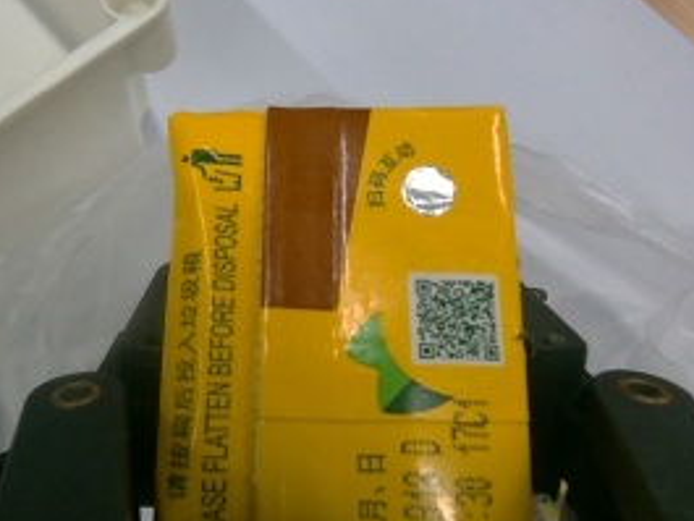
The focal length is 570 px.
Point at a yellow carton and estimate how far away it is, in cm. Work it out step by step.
Position in the image: (344, 475)
Opposite edges: (166, 350), (522, 350)
Apparent size = 522 - 166 = 356 px
Actual size ≈ 4.6 cm
Depth = focal length * actual size / apparent size = 570 * 4.6 / 356 = 7.4 cm
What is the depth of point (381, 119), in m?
0.08
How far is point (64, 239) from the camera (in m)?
0.17
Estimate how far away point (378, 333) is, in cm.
7.3
